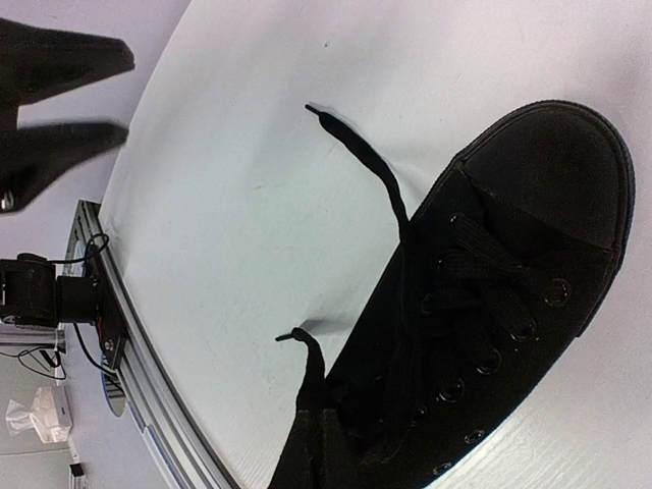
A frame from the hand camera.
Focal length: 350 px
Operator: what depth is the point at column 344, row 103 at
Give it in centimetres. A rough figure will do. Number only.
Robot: 22
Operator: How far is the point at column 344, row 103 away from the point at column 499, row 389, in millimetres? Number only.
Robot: 186
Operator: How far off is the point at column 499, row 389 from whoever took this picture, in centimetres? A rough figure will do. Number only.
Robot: 10
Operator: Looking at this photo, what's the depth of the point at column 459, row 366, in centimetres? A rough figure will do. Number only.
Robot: 11
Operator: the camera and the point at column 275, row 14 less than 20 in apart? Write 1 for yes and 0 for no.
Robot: 1
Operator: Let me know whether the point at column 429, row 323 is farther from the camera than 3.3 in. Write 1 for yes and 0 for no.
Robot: 1
